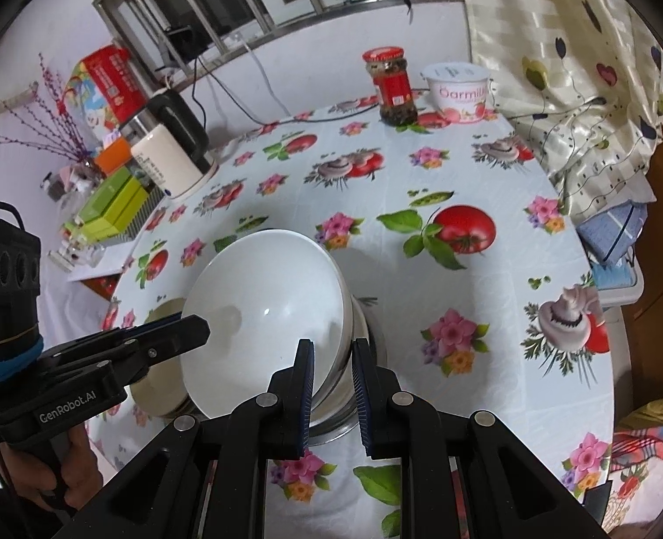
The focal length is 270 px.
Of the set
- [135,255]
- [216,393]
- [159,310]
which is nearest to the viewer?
[216,393]

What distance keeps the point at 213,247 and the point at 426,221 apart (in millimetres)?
303

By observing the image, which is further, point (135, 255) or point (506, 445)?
point (135, 255)

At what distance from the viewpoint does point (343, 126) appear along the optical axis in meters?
0.462

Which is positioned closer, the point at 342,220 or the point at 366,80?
the point at 342,220

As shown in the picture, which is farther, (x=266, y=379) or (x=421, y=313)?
(x=421, y=313)

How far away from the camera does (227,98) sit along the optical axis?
2.067ft

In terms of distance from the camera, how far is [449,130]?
0.360 meters

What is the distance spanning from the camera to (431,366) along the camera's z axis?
19.7cm

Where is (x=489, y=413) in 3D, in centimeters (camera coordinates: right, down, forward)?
(4.9, 4.4, 6.5)

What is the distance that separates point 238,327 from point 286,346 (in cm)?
3.7

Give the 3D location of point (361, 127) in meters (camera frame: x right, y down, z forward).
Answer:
(0.055, -0.255, 0.438)

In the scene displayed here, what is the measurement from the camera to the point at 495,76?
1.255 feet

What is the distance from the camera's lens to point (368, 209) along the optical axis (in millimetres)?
314

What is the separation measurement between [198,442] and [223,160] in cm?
64.2

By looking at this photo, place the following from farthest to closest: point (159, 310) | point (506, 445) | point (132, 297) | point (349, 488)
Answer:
point (132, 297), point (159, 310), point (349, 488), point (506, 445)

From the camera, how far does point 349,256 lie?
0.936 ft

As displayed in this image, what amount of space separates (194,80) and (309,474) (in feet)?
2.951

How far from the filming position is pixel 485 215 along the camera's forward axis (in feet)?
0.832

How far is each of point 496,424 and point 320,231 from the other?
0.932ft

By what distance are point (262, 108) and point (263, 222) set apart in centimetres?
50.3

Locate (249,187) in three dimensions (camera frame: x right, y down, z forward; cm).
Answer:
(-14.2, -14.4, 44.1)

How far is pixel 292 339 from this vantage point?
16.6cm
